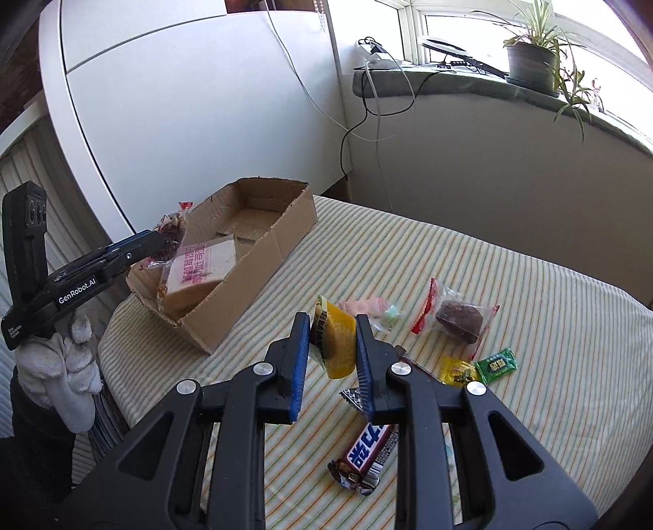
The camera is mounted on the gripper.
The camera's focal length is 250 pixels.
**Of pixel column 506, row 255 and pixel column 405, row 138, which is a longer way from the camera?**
Pixel column 405, row 138.

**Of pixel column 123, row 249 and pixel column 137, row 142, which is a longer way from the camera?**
Pixel column 137, row 142.

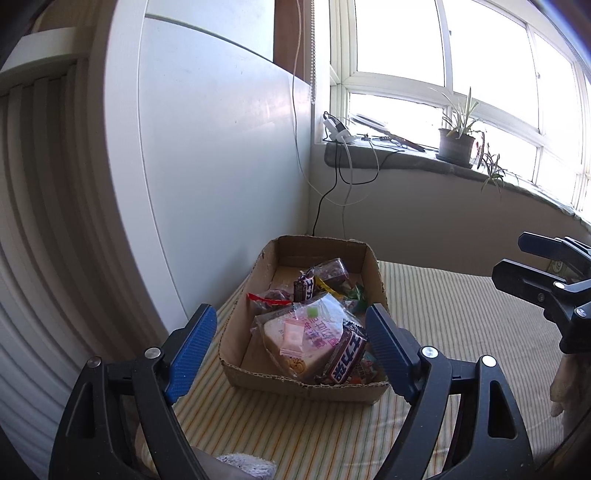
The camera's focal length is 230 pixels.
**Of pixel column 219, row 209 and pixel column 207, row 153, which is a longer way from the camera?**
Pixel column 219, row 209.

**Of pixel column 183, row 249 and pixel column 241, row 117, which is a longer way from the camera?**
Pixel column 241, row 117.

